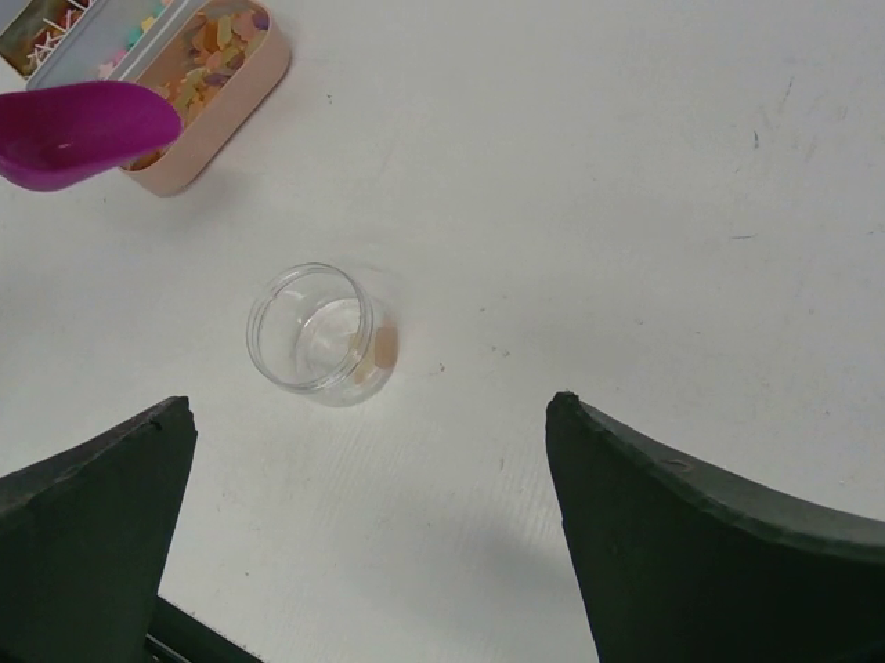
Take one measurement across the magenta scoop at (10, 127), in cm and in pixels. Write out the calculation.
Actual size ~ 5.2 cm
Edges: (6, 95), (19, 185)
Size in pixels = sqrt((19 - 6)**2 + (185 - 95)**2) = 91 px
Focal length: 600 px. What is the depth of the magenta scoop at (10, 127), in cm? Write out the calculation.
Depth = focal length * actual size / size in pixels = 600 * 5.2 / 91 = 34.3 cm
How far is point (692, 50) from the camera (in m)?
0.408
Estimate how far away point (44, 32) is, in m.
0.666
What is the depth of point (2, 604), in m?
0.072
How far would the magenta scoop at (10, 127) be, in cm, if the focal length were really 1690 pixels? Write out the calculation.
Depth = focal length * actual size / size in pixels = 1690 * 5.2 / 91 = 96.6 cm
